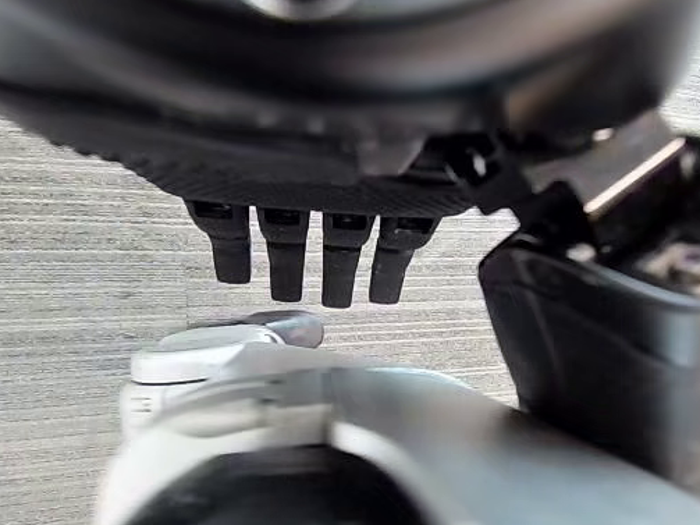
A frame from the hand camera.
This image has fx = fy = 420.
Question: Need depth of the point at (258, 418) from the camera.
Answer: 10.3 cm

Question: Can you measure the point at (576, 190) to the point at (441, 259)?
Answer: 62.4 cm

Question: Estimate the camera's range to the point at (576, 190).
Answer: 6.2 cm

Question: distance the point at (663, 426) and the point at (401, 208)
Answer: 6.2 cm

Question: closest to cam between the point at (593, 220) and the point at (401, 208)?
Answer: the point at (593, 220)

